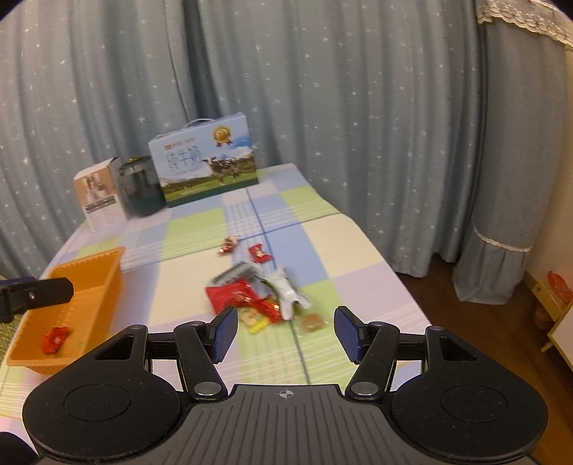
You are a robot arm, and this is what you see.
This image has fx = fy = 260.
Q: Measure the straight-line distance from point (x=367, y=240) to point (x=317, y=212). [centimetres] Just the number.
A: 14.7
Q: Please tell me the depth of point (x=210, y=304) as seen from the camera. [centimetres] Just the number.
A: 39.5
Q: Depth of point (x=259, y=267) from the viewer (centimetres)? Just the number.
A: 42.8
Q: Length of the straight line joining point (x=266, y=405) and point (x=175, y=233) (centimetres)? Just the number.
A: 59.8
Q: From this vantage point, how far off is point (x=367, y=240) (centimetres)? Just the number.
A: 46.8
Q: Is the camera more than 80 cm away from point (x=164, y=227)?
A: no
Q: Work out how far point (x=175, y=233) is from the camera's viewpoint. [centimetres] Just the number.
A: 58.9
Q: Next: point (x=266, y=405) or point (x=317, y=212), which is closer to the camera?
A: point (x=266, y=405)
